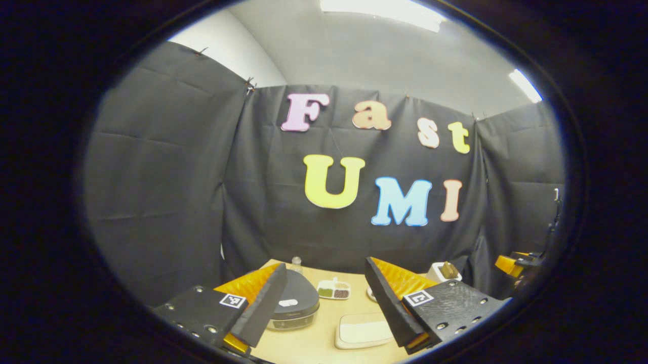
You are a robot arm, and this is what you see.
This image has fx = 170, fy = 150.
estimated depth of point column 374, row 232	0.877 m
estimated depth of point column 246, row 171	0.931 m
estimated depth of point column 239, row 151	0.935 m
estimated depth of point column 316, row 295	0.455 m
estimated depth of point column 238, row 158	0.932 m
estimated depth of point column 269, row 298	0.085 m
